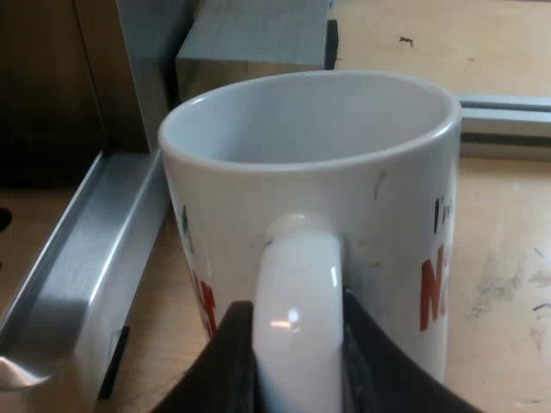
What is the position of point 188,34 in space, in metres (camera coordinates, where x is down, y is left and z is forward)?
(-0.103, 0.054, 0.302)

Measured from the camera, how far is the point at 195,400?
7.1cm

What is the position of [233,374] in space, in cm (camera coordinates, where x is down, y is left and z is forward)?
(2.3, 0.7, 7.7)

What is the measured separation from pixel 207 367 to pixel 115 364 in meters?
0.17

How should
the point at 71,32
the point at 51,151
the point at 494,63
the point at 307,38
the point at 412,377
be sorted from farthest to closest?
the point at 494,63
the point at 307,38
the point at 51,151
the point at 71,32
the point at 412,377

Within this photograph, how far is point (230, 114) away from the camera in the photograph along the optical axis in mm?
174

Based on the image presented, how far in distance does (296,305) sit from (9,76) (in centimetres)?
20.7

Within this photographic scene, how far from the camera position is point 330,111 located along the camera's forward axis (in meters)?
0.18

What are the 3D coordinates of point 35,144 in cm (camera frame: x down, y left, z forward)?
(-3.5, 12.1, 25.9)

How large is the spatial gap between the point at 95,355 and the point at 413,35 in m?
0.41

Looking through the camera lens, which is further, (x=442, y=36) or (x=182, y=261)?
(x=442, y=36)

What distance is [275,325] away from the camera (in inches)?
3.60

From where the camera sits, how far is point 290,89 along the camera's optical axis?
0.18m

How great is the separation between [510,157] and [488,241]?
2.94 inches

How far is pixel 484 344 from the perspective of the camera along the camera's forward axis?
0.24 m

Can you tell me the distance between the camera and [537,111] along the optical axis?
0.33 metres

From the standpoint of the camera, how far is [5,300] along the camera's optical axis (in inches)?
7.48

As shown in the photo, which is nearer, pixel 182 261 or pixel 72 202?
pixel 72 202

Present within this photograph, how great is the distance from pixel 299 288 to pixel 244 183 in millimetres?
30

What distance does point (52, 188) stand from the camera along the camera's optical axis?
23.8 centimetres

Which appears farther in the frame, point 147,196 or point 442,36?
point 442,36

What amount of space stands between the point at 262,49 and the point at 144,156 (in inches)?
3.53

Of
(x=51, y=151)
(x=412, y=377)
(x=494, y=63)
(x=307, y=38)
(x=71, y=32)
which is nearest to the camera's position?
(x=412, y=377)
